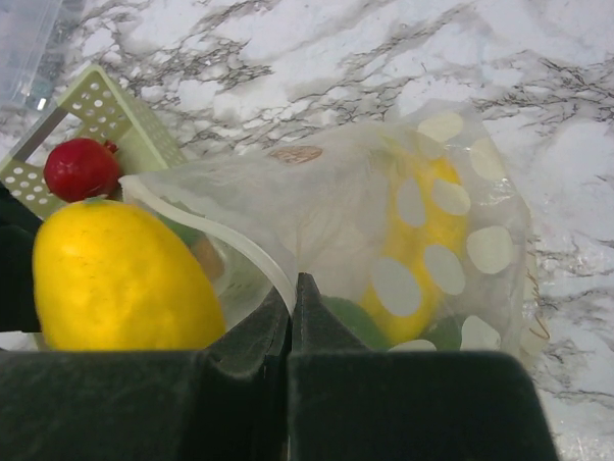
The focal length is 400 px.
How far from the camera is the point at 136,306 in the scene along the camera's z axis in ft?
0.404

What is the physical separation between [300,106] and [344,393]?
40.5 centimetres

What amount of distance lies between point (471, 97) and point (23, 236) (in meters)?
0.341

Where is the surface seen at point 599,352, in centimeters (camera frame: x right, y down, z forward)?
(20.9, 8.7, 28.0)

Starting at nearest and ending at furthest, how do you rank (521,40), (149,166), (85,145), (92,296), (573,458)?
(92,296), (573,458), (521,40), (85,145), (149,166)

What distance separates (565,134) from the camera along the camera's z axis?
1.033 feet

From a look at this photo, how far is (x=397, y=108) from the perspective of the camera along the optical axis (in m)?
0.372

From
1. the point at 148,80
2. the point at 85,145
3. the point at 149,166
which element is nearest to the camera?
the point at 85,145

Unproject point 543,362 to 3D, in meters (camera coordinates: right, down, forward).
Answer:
(0.175, 0.098, 0.291)

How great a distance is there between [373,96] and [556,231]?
199 mm

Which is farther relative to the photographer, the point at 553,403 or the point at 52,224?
the point at 553,403

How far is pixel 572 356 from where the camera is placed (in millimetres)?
285

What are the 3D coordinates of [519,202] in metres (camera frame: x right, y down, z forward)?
(0.169, -0.022, 0.314)

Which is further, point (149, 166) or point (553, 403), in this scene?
point (149, 166)

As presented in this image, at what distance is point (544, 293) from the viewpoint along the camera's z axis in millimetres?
299

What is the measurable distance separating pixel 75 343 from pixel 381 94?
337 millimetres

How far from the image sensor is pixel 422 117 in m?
0.357

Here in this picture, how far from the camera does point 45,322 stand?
0.429 ft

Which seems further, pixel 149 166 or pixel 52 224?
pixel 149 166

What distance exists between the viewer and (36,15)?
0.603 meters

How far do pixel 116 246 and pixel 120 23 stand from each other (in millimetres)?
539

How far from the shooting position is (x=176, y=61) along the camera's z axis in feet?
1.603

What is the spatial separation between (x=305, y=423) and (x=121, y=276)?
0.110 meters
